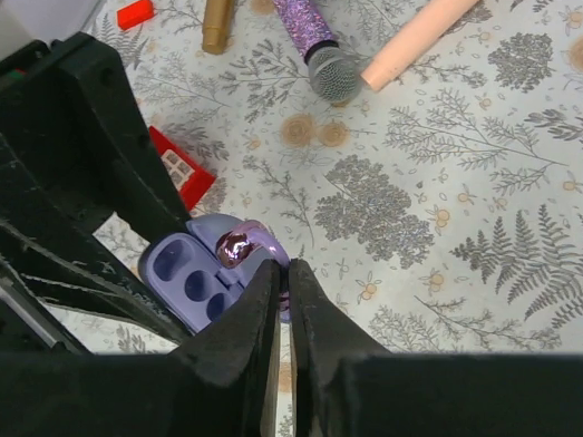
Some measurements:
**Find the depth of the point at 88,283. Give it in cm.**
19.9 centimetres

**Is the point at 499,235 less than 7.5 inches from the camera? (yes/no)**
no

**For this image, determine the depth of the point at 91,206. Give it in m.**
0.232 metres

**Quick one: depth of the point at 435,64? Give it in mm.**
488 millimetres

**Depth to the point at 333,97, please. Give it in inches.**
19.2 inches

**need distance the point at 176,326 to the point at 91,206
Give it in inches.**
2.9 inches

